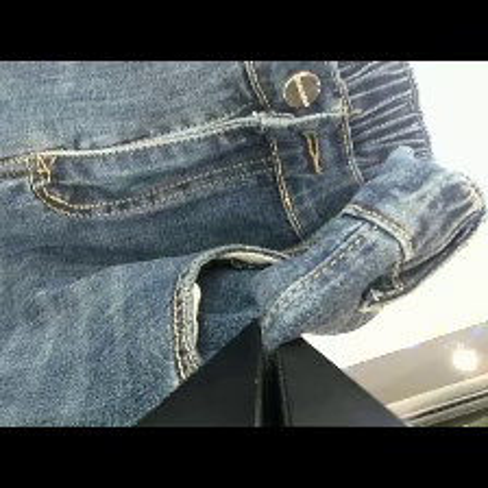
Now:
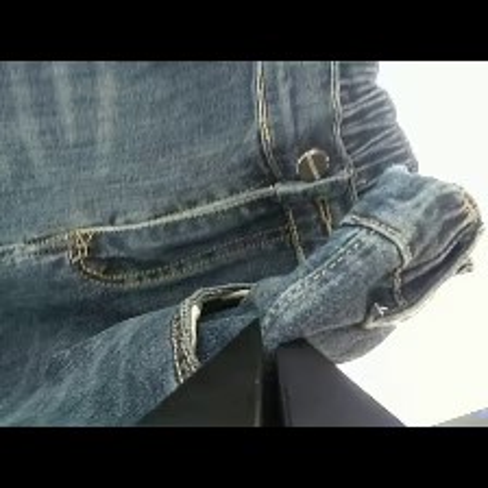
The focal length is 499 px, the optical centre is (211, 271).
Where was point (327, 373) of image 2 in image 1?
on the gripper
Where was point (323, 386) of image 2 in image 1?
on the gripper
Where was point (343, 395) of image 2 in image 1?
on the gripper
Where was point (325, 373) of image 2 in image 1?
on the gripper
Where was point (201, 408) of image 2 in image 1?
on the gripper
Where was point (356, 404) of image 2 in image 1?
on the gripper
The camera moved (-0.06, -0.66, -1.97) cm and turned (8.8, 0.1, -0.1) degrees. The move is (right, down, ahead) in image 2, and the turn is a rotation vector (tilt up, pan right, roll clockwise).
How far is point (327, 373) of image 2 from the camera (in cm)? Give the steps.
In image 1: it moves with the camera, so can't triangulate
Depth ≈ 12.3 cm
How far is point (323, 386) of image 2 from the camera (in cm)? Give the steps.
In image 1: it moves with the camera, so can't triangulate
Depth ≈ 11.5 cm
